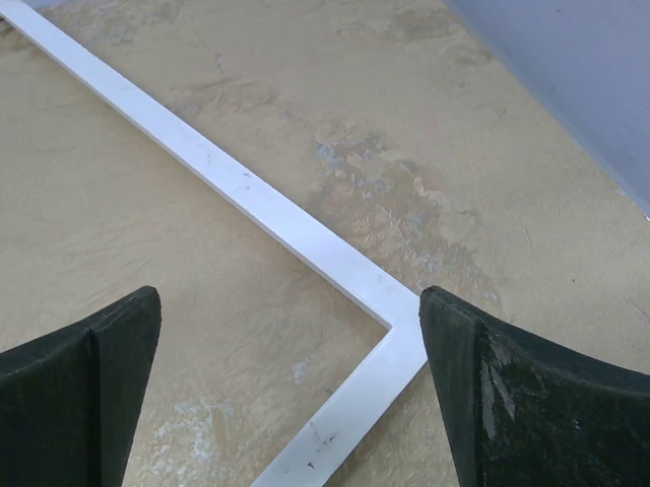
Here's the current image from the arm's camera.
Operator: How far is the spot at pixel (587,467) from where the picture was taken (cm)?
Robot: I'd estimate 6.9 cm.
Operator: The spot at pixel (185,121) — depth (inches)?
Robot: It's about 11.8 in away.
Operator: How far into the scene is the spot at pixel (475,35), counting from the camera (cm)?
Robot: Roughly 35.8 cm from the viewpoint.
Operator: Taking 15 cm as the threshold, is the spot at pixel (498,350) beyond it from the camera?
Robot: Nope.
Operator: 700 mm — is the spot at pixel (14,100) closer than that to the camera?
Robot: Yep.
